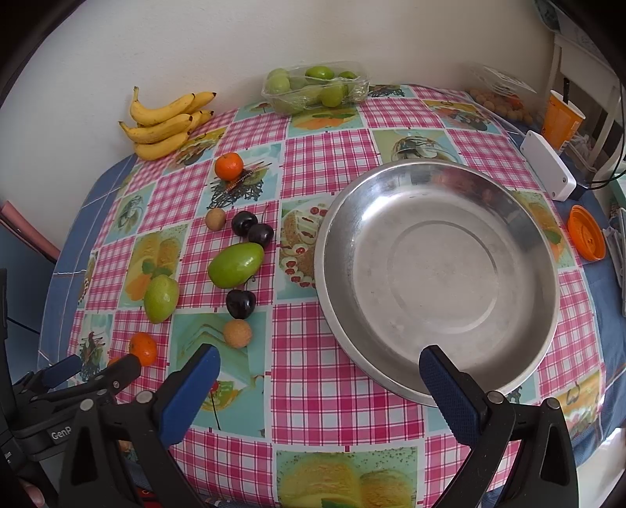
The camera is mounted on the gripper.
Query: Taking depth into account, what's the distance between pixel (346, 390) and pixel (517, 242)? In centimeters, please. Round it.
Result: 22 cm
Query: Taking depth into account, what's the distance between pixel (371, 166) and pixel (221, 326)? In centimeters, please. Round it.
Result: 25 cm
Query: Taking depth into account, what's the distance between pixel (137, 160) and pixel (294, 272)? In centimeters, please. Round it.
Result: 57 cm
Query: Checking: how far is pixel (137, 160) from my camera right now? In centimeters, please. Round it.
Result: 44 cm
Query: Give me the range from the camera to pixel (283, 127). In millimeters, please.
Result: 332 mm
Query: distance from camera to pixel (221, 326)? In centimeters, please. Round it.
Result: 21 cm
